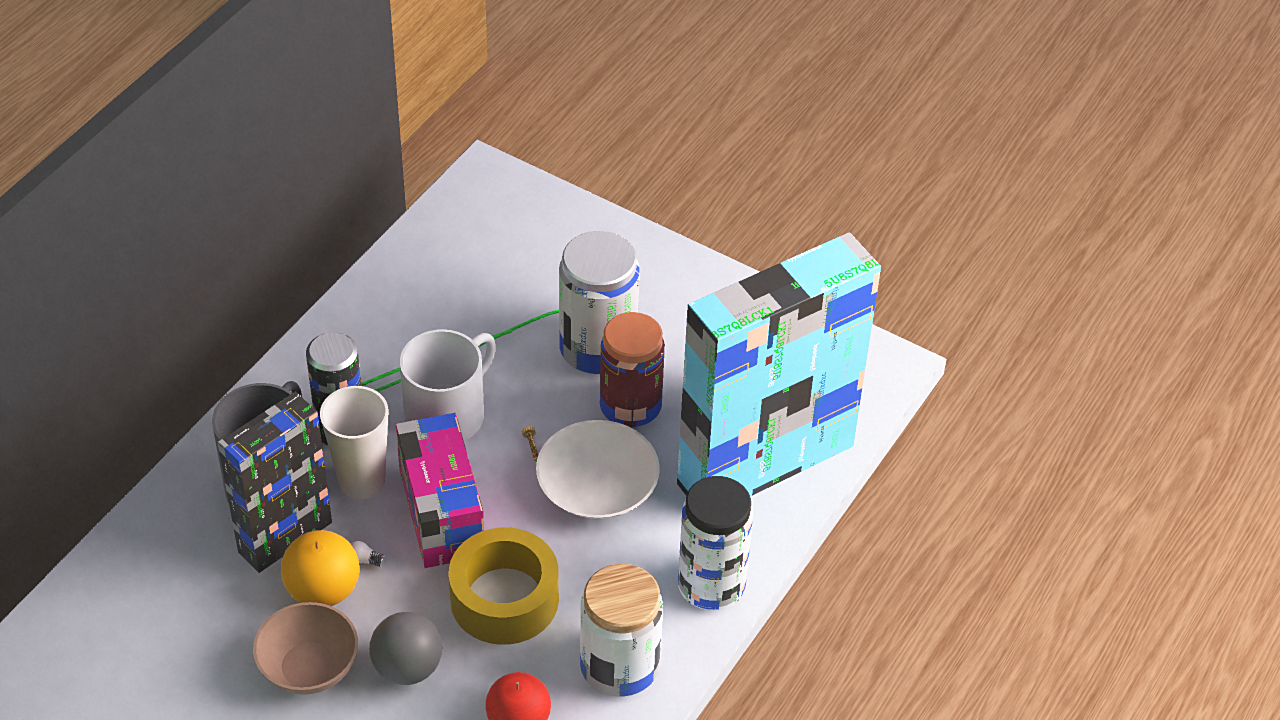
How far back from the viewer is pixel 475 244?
2.624m

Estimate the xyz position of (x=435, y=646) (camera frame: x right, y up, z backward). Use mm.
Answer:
(-198, -277, -2203)

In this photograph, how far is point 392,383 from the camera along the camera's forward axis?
97.65 inches

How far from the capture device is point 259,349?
2.760 meters

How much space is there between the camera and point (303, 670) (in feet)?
7.341

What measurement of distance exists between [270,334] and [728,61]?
1.422m

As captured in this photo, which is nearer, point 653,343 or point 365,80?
point 653,343

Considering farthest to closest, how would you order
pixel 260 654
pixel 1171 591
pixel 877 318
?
pixel 877 318 → pixel 1171 591 → pixel 260 654

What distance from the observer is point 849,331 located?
227.8cm

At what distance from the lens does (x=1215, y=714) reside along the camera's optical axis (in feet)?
10.225

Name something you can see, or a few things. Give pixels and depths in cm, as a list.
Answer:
- box [275,480]: 223.9 cm
- bowl [305,647]: 225.5 cm

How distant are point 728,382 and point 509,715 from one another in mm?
384

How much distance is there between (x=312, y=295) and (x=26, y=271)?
1.906ft

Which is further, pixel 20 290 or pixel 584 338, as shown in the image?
pixel 584 338

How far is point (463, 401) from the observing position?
238.6 centimetres

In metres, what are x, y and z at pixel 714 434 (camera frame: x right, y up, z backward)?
(0.074, -0.074, -2.271)

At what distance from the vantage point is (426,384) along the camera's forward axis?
2472 mm

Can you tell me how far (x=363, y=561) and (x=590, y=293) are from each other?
36.8 cm
